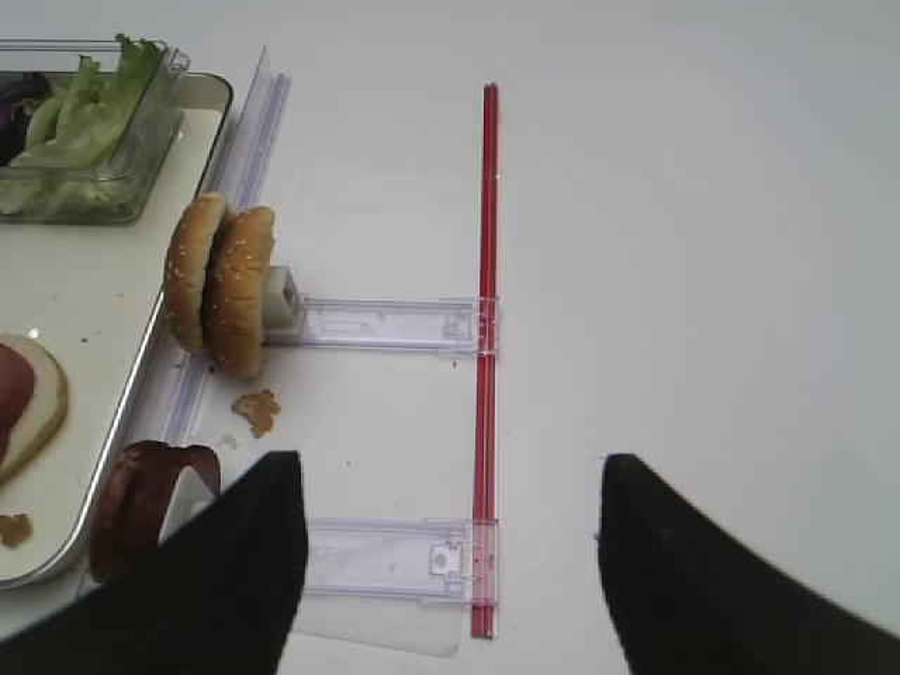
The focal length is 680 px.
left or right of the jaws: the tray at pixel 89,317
left

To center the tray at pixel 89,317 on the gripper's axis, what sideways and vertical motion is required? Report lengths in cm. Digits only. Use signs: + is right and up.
(-20.5, -7.0)

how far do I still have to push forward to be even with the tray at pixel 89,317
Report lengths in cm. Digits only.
26.6

